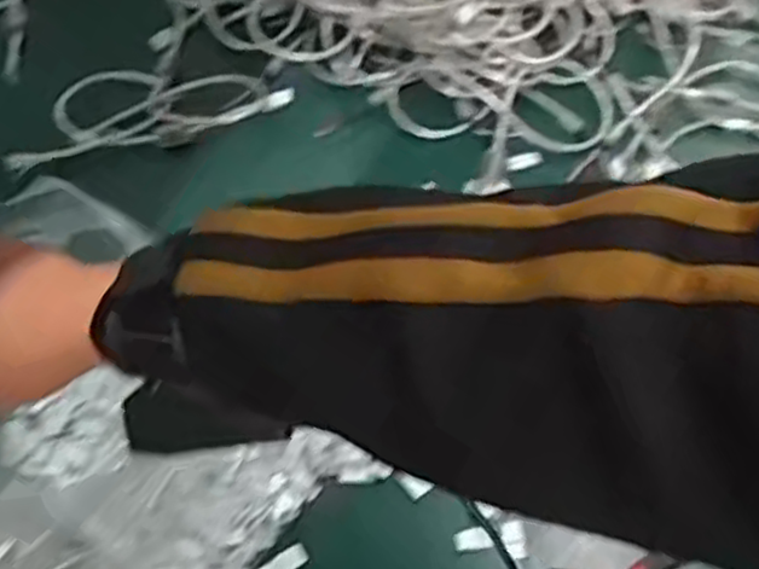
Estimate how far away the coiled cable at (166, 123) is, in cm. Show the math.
Edges: (5, 156), (292, 101)
Physical size ≈ 22.9 cm
Size in pixels = √((292 − 5)² + (156 − 101)²) = 292 px
Focal length ≈ 850 px
Depth = focal length × physical size / size in pixels = 850 × 22.9 / 292 = 66.7 cm
